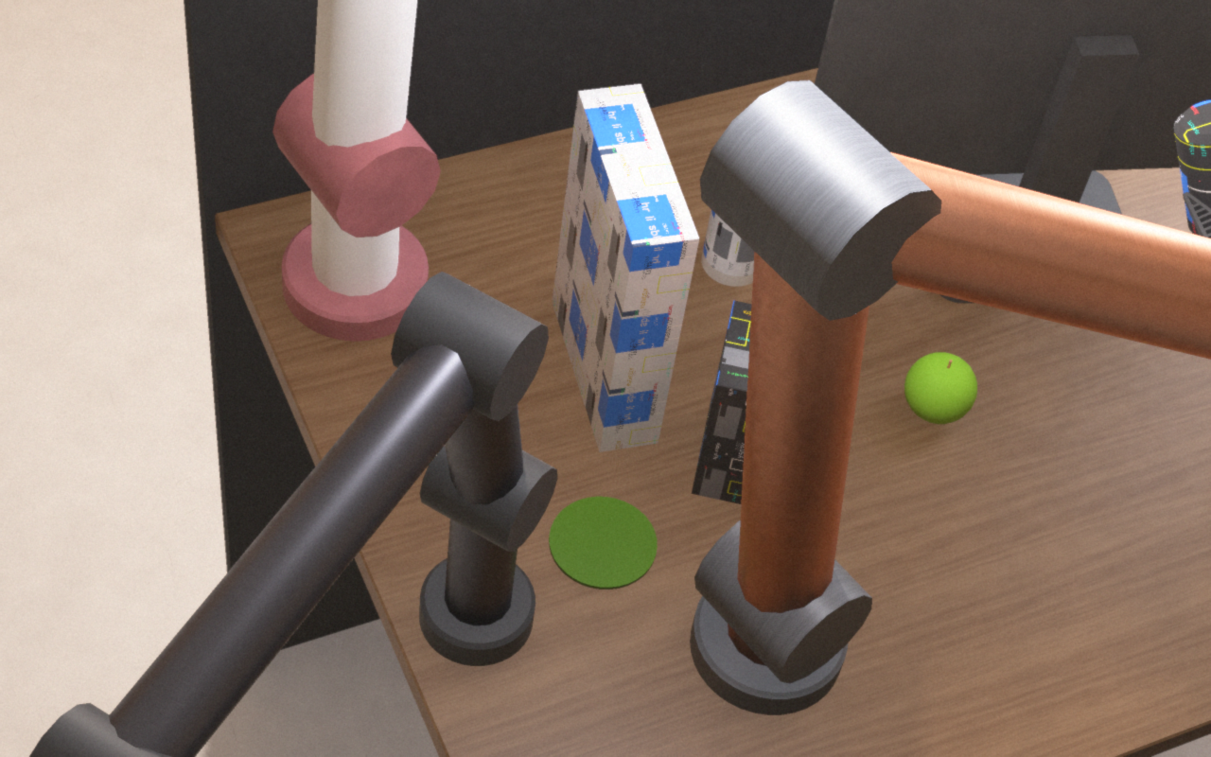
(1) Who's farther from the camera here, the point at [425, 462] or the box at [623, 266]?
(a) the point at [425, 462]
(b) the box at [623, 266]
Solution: (b) the box at [623, 266]
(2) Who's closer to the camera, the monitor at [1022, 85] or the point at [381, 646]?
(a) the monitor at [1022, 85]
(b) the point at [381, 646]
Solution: (a) the monitor at [1022, 85]
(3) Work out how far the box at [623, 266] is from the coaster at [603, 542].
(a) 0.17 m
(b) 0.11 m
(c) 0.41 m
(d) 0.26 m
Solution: (d) 0.26 m
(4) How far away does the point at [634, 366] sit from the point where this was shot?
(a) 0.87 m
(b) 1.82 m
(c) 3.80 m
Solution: (b) 1.82 m
